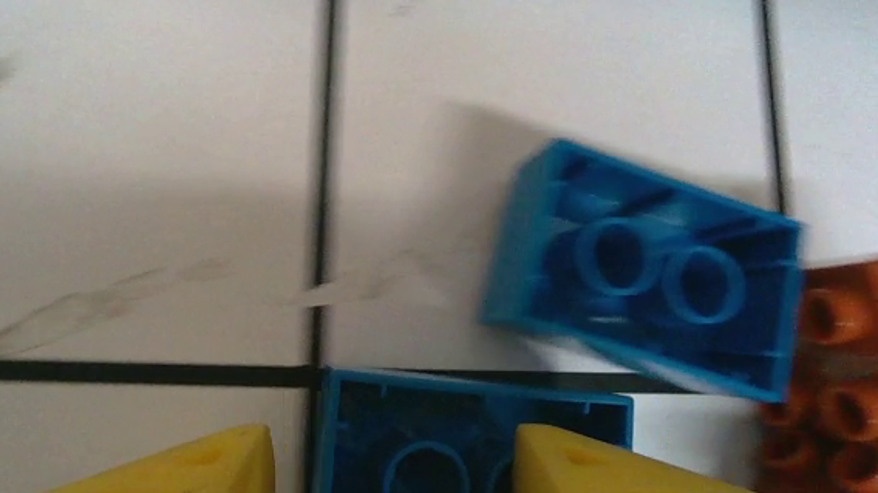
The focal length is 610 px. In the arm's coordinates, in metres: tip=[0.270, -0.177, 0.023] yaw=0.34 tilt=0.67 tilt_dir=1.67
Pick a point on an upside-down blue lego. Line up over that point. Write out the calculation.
Upside-down blue lego: at (415, 478)
Going straight down, the gripper lands at: (380, 448)
Gap right in the picture ≈ 0.006 m
Gap up in the picture ≈ -0.004 m
Picture right, in the arm's axes = (cos(yaw), sin(yaw)) = (cos(0.34), sin(0.34)) = (0.943, 0.333)
Picture up, in the arm's axes = (-sin(yaw), cos(yaw)) = (-0.333, 0.943)
Move = gap right × picture right + gap up × picture up = 0.006 × (0.943, 0.333) + (-0.004) × (-0.333, 0.943) = (0.007, -0.002) m
Goal = tip + move = (0.270, -0.177) + (0.007, -0.002) = (0.277, -0.179) m
Length of the move = √(0.007² + (-0.002)²) = 0.007 m
Lined up before the move (within 0.02 m)? 0.007 < 0.02, so yes
